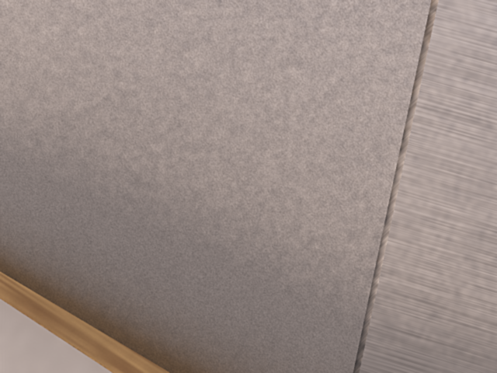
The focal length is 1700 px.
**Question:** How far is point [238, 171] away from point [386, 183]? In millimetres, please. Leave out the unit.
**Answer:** 69

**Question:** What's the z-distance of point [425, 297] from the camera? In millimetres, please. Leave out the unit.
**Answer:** 632

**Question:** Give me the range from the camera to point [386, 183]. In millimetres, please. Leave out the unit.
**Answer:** 618

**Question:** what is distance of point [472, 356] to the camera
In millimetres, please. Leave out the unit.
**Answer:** 642

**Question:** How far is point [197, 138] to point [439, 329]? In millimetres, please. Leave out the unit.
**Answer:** 120

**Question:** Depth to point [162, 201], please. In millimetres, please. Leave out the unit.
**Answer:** 695

